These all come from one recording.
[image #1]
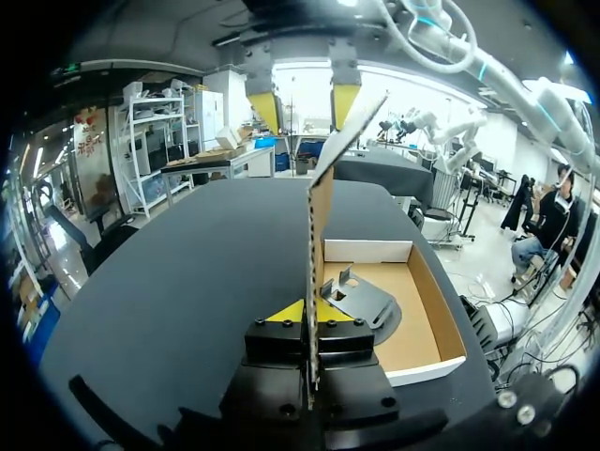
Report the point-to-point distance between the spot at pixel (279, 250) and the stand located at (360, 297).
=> 166 millimeters
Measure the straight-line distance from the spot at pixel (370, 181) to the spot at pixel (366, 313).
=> 1039 millimeters
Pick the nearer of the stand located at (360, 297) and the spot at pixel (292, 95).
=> the stand located at (360, 297)
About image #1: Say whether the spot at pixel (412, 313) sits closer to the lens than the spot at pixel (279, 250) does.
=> yes
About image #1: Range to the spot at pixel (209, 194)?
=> 595 millimeters
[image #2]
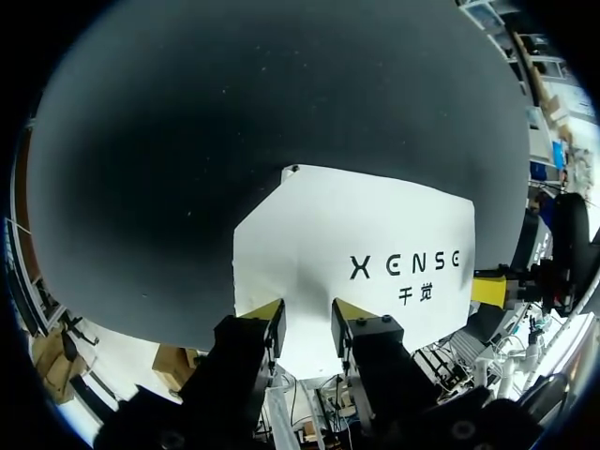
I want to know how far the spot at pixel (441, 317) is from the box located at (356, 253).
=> 124 millimeters
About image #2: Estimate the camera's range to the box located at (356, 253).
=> 129 millimeters
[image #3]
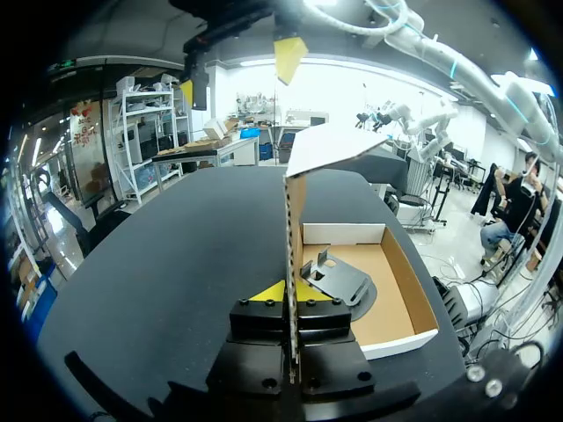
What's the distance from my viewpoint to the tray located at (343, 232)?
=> 304 millimeters
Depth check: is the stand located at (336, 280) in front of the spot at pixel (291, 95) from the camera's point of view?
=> yes
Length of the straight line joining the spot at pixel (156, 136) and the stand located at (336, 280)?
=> 3332 millimeters
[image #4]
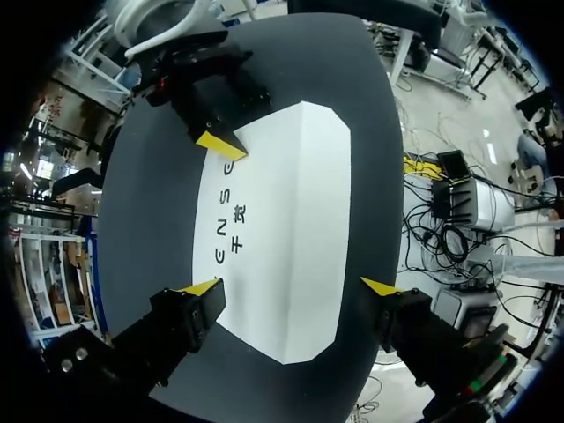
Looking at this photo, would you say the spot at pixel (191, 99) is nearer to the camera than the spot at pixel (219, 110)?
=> yes
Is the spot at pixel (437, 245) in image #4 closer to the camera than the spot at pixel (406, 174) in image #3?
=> yes
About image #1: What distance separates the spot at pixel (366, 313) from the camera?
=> 206 millimeters
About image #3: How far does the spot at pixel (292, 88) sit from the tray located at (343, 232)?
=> 4658 millimeters
